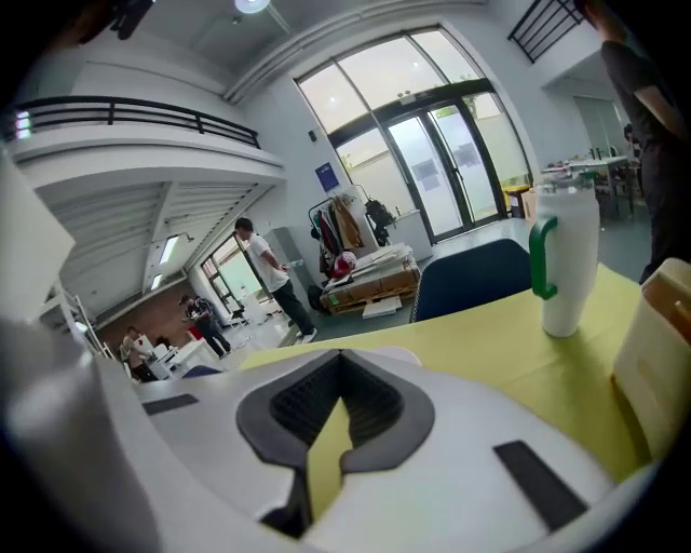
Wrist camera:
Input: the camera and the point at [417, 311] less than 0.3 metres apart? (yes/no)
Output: No.
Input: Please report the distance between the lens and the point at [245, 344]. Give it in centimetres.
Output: 323.1 centimetres.
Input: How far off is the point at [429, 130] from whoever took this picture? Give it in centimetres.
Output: 213.5 centimetres.
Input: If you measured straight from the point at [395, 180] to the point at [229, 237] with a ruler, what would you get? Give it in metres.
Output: 4.465 metres.
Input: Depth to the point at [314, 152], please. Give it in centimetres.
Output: 252.0 centimetres.
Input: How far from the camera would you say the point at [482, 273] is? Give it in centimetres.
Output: 35.6 centimetres.
